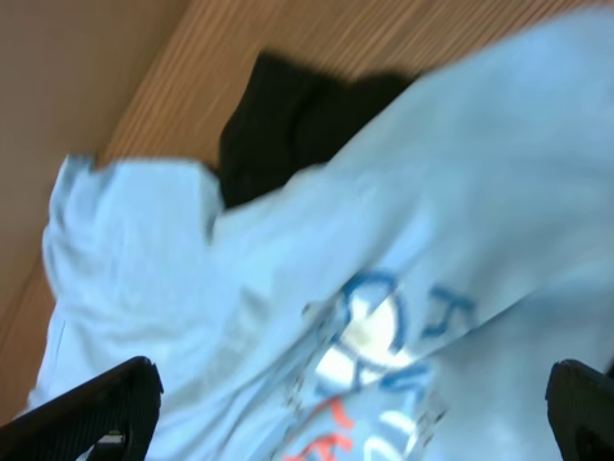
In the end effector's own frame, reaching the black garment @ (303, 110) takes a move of 3.4 centimeters to the left, 2.9 centimeters up and 20.6 centimeters forward.
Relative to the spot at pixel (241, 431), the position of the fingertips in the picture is higher.
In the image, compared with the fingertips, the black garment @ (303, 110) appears higher.
